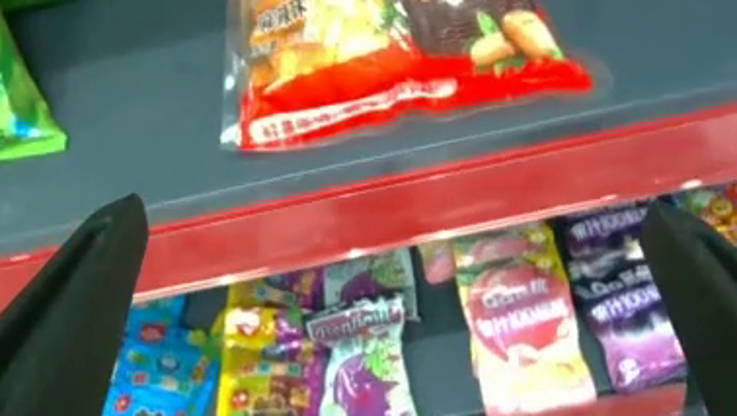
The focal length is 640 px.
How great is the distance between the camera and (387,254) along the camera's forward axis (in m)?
0.73

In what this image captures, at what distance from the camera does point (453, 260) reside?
700 millimetres

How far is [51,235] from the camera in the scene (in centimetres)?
31.5

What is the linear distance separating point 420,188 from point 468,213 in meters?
0.03

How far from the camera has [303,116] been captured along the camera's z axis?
318 mm

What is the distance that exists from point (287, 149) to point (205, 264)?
0.07 metres

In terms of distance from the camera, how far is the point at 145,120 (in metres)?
0.36

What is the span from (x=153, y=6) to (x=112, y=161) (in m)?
0.13

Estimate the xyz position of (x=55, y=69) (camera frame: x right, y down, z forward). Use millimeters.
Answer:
(-193, -84, 398)

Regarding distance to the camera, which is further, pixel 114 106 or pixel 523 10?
pixel 114 106

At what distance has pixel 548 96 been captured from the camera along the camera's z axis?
317 mm

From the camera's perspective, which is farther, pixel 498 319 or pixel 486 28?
pixel 498 319

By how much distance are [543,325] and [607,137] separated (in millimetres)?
377

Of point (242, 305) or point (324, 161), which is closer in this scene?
point (324, 161)

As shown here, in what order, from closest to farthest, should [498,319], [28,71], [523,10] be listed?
[523,10], [28,71], [498,319]

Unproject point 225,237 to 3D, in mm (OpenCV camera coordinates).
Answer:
(-70, 15, 312)

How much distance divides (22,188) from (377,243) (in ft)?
0.63

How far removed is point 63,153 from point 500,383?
456 mm

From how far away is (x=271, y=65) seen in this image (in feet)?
1.05

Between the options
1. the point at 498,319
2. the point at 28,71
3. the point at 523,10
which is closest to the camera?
the point at 523,10

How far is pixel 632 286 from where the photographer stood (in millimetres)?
666

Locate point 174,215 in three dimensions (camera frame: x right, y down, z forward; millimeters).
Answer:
(-94, 5, 311)

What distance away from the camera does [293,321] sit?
692mm
